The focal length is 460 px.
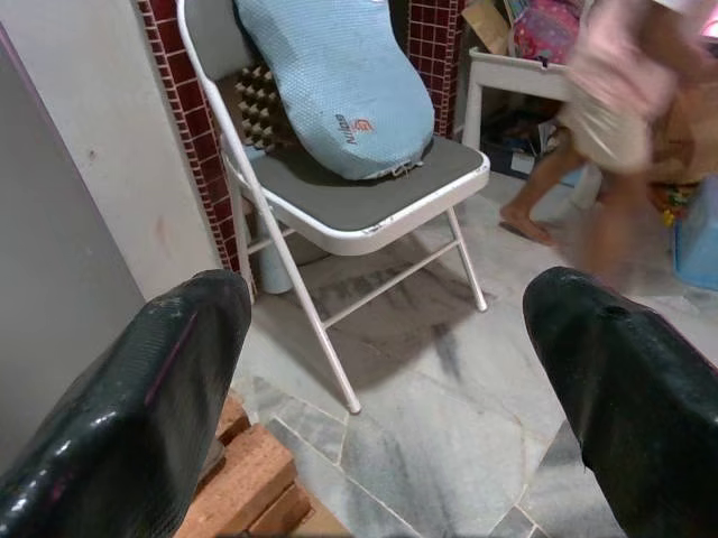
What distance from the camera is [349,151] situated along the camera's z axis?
75.9 centimetres

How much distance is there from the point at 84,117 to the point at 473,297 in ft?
3.018

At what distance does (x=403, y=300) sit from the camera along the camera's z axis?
46.18 inches

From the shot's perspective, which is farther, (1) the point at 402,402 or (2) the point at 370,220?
(1) the point at 402,402

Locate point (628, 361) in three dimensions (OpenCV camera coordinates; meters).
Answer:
(0.039, 0.014, 0.067)

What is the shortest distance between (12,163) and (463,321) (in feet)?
3.160

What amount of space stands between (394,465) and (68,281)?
676 mm

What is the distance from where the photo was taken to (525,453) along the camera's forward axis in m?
0.859

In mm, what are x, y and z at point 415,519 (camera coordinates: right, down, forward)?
(91, 431, 784)

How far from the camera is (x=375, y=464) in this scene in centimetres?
85.8

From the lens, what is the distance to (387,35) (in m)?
0.837

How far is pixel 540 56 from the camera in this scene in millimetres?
1310

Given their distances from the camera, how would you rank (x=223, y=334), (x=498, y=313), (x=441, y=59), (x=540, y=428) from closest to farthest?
(x=223, y=334)
(x=540, y=428)
(x=498, y=313)
(x=441, y=59)

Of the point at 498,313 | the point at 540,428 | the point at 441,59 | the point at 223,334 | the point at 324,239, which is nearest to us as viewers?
the point at 223,334

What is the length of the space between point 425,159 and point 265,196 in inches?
12.06

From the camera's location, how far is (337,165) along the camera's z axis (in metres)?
0.778

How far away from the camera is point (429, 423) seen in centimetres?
91.5

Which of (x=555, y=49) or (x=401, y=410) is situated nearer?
(x=401, y=410)

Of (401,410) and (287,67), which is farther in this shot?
(401,410)

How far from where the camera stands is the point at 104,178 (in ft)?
2.714

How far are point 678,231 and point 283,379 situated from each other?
1174mm

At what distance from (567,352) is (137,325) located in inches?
2.90

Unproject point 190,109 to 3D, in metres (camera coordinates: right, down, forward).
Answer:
(-0.324, -0.301, 0.854)
